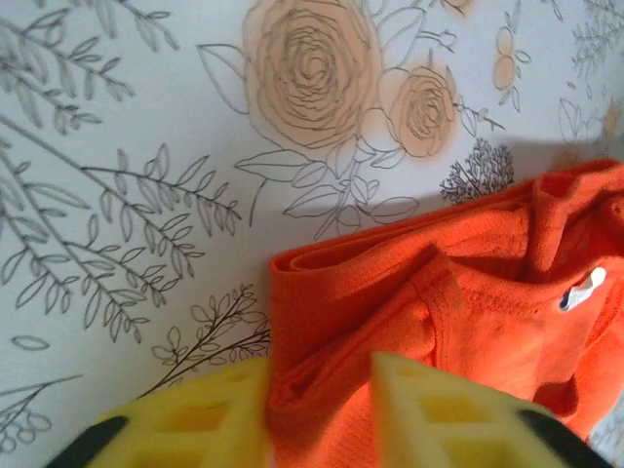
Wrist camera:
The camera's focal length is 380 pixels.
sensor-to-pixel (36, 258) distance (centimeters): 6.8
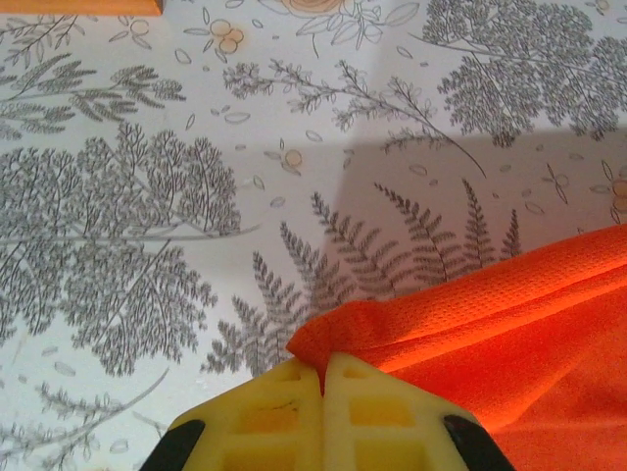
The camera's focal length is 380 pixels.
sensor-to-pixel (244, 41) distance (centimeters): 18.0
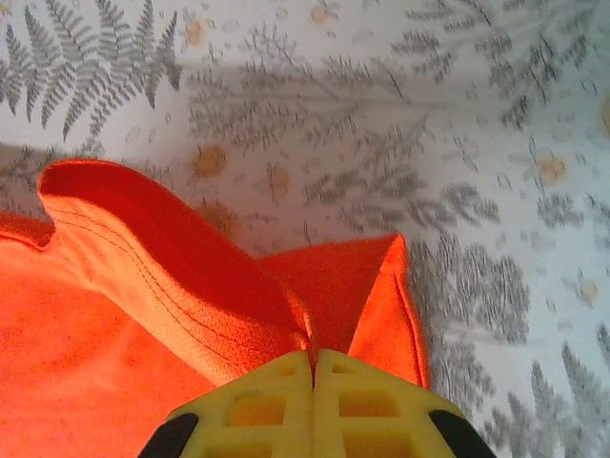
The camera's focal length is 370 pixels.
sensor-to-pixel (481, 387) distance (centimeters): 20.0
